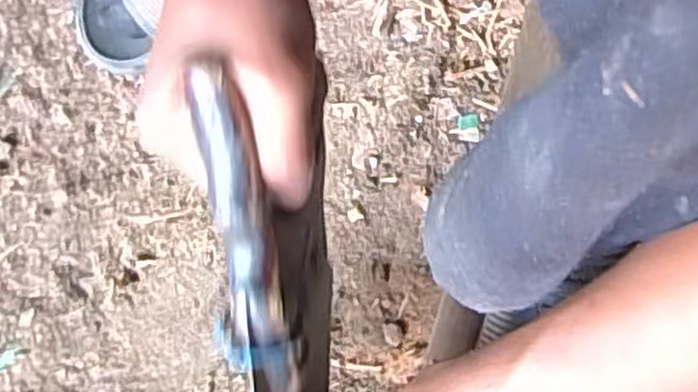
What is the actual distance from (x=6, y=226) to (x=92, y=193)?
0.065 m

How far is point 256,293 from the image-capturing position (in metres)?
0.310

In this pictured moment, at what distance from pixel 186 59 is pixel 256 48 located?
0.025 metres

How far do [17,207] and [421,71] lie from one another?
1.011ft

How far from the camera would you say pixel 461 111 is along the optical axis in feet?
1.732

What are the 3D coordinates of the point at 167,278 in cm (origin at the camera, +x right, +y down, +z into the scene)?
(-12.1, 5.7, 56.9)

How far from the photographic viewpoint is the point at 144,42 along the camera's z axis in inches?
22.69

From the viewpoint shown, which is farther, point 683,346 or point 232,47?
point 232,47

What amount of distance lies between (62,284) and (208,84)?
0.349 metres

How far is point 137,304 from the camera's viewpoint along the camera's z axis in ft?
1.869

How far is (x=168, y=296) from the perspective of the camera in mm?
566

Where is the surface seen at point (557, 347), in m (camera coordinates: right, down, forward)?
(0.069, 0.050, 0.244)

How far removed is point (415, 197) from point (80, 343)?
25.2 centimetres

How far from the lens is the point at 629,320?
0.727ft

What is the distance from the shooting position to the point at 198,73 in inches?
11.10

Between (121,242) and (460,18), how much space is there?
0.288 meters

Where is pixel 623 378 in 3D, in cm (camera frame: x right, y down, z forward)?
(8.6, 5.7, 22.8)

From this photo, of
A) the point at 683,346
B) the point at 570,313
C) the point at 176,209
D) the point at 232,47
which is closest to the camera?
the point at 683,346

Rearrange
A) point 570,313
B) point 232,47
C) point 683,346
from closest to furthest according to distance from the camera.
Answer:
1. point 683,346
2. point 570,313
3. point 232,47

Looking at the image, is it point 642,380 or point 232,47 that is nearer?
point 642,380

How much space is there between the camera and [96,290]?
1.897ft

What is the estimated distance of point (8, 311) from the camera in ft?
1.924

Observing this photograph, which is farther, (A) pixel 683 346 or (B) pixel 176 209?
(B) pixel 176 209
